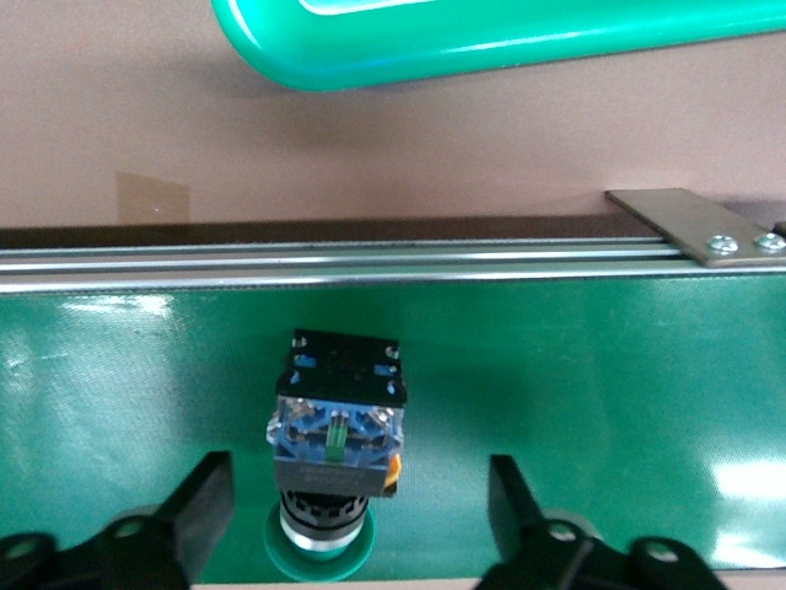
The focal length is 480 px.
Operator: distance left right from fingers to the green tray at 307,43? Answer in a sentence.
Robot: The lateral offset of the green tray at 307,43 from the gripper fingertips is 1.8 cm left.
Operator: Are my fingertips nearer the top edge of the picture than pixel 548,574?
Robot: Yes.
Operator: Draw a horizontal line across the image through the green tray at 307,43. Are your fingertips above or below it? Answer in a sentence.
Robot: The fingertips appear below the green tray at 307,43 in the image.
